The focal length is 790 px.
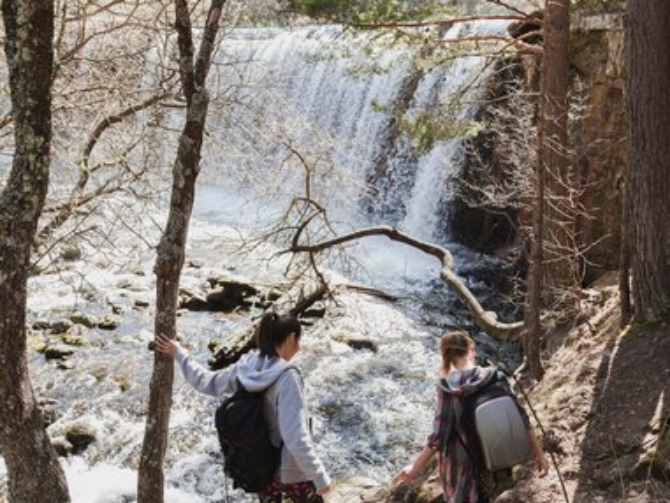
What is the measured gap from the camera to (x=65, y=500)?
5.23 meters

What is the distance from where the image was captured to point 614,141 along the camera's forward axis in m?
12.1

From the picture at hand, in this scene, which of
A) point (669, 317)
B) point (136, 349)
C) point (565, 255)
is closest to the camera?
point (669, 317)

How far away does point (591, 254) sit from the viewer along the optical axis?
503 inches

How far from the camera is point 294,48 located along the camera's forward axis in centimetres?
2053

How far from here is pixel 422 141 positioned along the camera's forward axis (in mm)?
9579

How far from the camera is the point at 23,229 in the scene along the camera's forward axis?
4699mm

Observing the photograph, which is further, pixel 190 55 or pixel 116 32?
pixel 116 32

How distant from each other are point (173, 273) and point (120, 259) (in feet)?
35.2

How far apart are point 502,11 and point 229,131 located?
16.6 m

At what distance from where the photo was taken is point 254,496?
8.19m

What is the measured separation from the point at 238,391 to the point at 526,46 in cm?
695

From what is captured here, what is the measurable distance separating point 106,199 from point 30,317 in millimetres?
5489

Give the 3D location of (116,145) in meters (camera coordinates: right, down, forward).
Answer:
(-2.64, -1.28, 9.41)

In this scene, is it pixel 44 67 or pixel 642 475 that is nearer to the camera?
pixel 44 67

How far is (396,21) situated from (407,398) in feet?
16.0

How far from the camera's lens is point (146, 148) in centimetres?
875

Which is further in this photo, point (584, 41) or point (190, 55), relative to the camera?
point (584, 41)

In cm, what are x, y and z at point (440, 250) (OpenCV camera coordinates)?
(119, -1, 894)

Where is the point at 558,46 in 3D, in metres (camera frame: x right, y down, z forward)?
(2.44, -2.24, 8.82)

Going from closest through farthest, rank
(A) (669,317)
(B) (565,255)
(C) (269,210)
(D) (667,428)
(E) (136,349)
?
(D) (667,428) → (A) (669,317) → (B) (565,255) → (E) (136,349) → (C) (269,210)

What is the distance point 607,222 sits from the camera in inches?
494

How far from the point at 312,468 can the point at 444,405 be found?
0.85 metres
